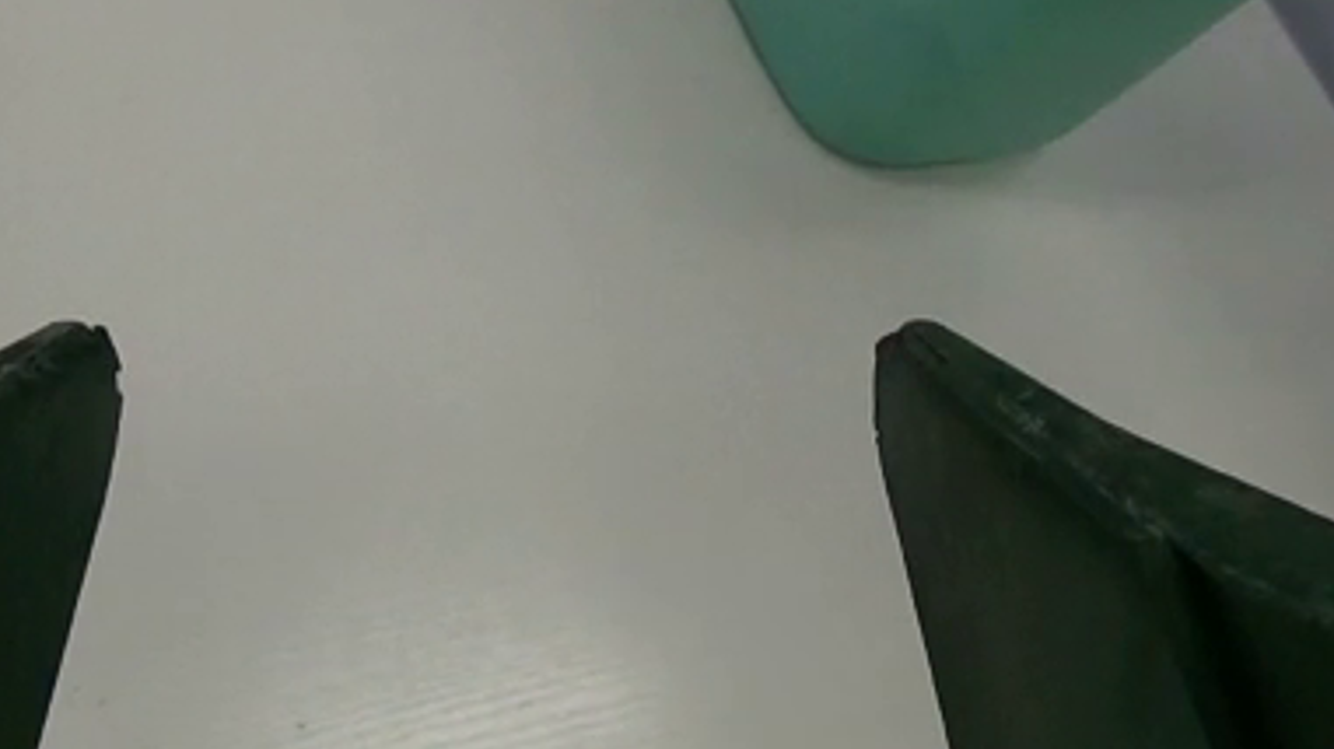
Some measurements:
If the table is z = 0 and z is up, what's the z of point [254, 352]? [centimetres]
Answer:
0.0 cm.
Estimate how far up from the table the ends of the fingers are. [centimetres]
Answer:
28.7 cm.
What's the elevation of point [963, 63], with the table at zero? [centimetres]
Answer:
8.2 cm.
